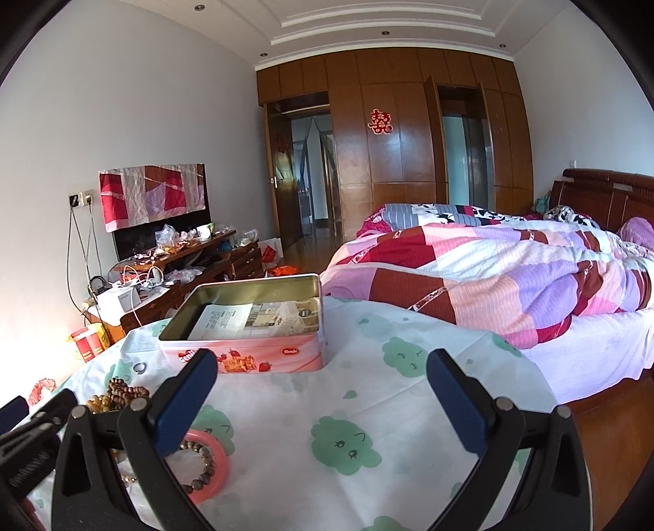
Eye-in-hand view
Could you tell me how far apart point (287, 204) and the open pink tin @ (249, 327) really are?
130.2 inches
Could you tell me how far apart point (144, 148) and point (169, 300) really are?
44.4 inches
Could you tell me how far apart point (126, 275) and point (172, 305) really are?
14.4 inches
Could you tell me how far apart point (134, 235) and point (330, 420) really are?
61.0 inches
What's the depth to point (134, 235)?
Estimated at 46.9 inches.
